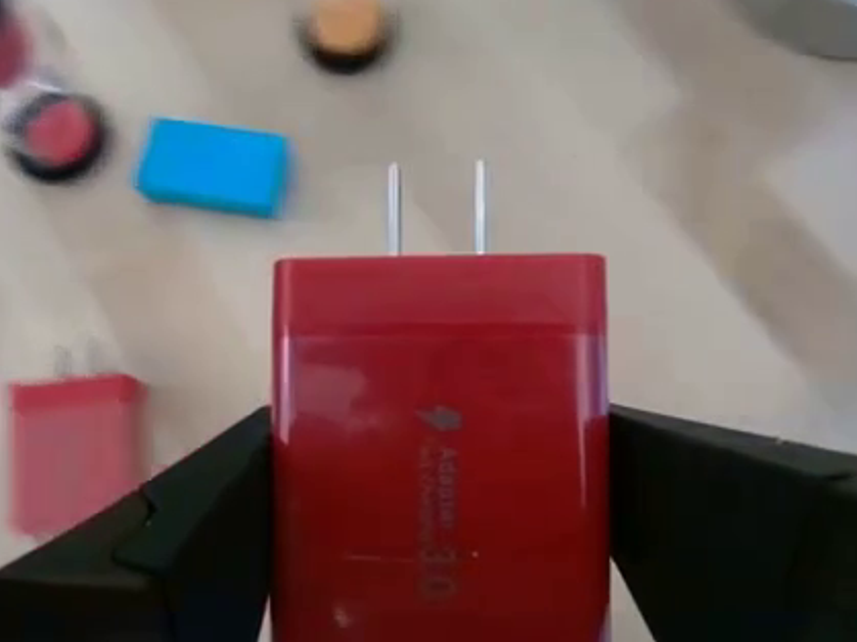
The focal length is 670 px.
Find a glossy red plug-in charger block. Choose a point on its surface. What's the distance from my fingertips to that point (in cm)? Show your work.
Where the fingertips would meet: pixel (443, 436), depth ≈ 10.9 cm
Glossy red plug-in charger block: pixel (442, 393), depth ≈ 8.6 cm
Forward = object depth − fingertip depth = 8.6 − 10.9 = -2.3 cm
Right of the fingertips ≈ -0.2 cm
Down from the fingertips ≈ -0.9 cm
Total distance = √(forward² + right² + down²) = √((-2.3)² + (-0.2)² + (-0.9)²) = 2.5 cm
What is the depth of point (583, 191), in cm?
30.2
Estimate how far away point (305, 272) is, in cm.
9.1
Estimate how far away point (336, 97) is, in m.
0.316
